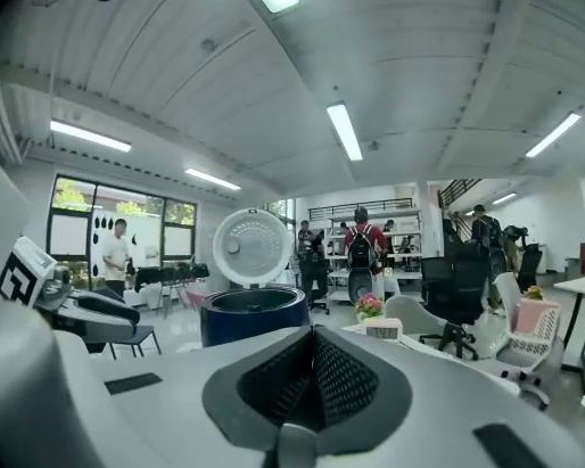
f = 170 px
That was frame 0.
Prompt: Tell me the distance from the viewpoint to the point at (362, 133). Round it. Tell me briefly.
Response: The depth is 2.2 m.

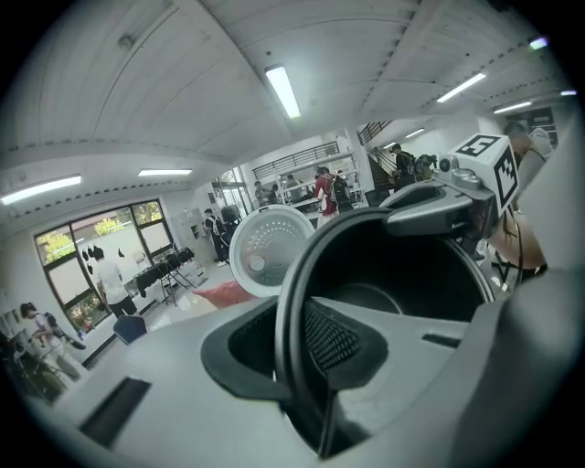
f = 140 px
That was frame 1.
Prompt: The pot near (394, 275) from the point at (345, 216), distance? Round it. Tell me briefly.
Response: Best guess: 0.1 m.

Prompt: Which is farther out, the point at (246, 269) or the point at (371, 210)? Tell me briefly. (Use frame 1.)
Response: The point at (246, 269) is further away.

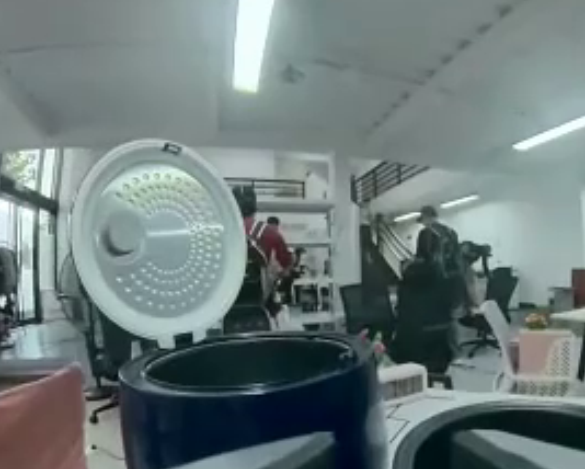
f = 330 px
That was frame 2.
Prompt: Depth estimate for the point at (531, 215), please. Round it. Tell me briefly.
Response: About 4.1 m.

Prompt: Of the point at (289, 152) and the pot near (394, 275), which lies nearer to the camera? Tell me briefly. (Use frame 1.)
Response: The pot near (394, 275), by the look of it.

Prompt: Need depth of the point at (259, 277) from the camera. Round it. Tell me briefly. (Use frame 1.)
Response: It's about 0.4 m away.

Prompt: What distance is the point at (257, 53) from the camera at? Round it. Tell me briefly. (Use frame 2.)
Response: 2.2 m, roughly.

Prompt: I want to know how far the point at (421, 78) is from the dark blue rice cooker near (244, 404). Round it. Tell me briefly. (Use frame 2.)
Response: I get 3.3 m.

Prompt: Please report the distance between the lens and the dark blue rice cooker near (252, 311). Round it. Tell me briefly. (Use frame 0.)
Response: Depth: 0.3 m.

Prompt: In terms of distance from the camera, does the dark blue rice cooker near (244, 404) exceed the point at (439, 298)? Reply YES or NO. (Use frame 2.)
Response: NO

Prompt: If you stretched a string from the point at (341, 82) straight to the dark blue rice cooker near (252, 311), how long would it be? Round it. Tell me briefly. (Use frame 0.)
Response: Around 2.2 m.

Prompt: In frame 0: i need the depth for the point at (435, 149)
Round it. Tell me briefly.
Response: 2.3 m from the camera.

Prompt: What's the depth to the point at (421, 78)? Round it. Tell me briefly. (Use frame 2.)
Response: Around 2.8 m.

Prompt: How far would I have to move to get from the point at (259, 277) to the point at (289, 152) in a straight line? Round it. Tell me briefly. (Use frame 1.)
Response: Around 4.7 m, point to point.

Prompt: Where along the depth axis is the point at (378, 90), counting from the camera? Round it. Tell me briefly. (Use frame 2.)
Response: Approximately 3.1 m.

